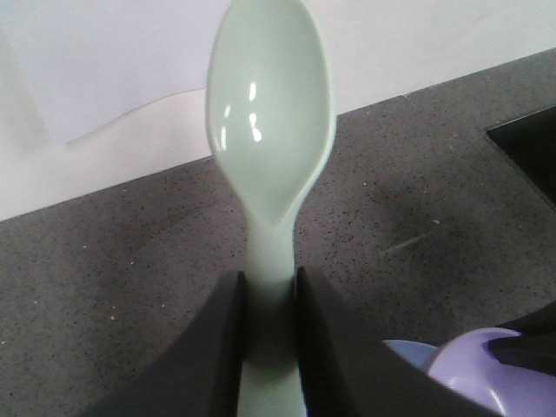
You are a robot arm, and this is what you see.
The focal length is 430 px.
- Give me the direct distance from point (359, 332) to point (135, 59). Report lengths in inches. Leave out the unit.
= 14.0
- is point (263, 286) closer than 1.7 inches to the camera
Return a boolean.
= False
- Using depth, how far is point (56, 118) from point (401, 106) (inches)? Leave out the unit.
= 17.6
- What's the camera's distance to point (359, 332) (inches)? Leave out the unit.
= 3.3
- Depth estimate for point (56, 118), please. Report lengths in inches. Leave out the unit.
= 14.8
- I wonder if point (135, 59) is further away from the camera than point (536, 152). Return a boolean.
= False
- I need to know if point (401, 106) is closer than 19 inches to the camera. Return a boolean.
= False
